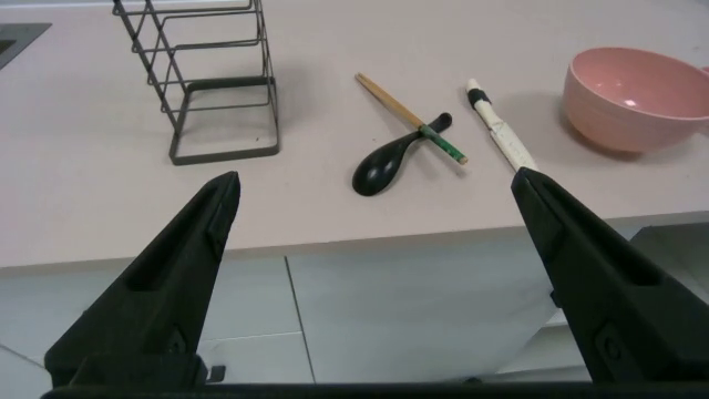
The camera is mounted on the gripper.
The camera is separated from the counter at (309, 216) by 13.2 inches.
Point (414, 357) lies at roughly 24.3 inches from the camera.
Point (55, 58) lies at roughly 22.0 inches from the camera.
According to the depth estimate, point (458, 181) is 14.5 inches from the camera.
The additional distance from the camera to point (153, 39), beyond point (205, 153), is 8.1 inches.
